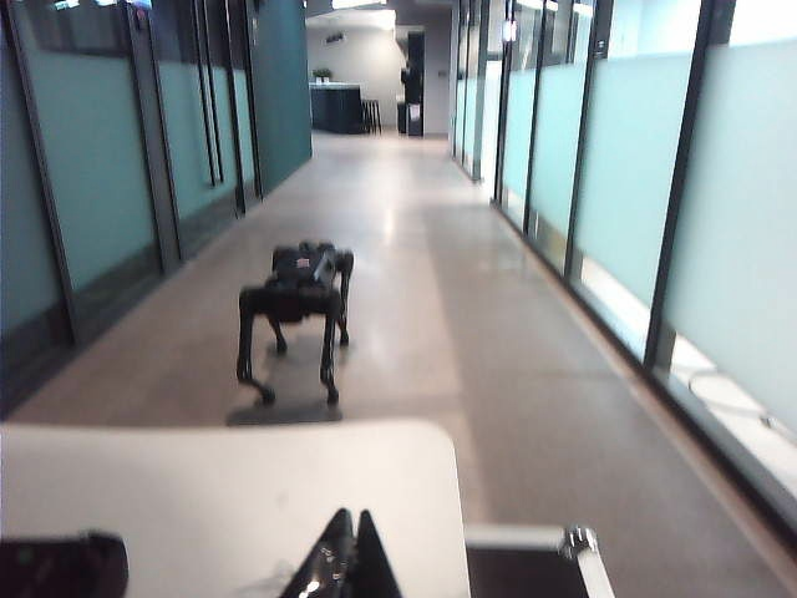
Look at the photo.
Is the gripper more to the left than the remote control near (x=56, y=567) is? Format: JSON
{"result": false}
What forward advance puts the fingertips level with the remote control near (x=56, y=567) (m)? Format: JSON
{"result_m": 0.176}
